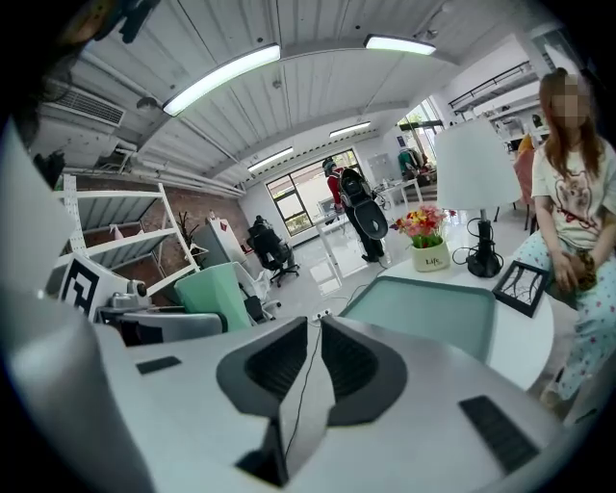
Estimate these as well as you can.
closest between the grey-green tray at (429, 311) and the surface at (248, 150) = The grey-green tray at (429, 311)
the surface at (212, 218) minus the surface at (406, 340) depth = 200 cm
the surface at (225, 249) distance from lens = 202 cm
dist the surface at (406, 340) to the grey-green tray at (429, 311) = 31 cm
the surface at (213, 136) to the surface at (413, 167) straight line = 572 cm
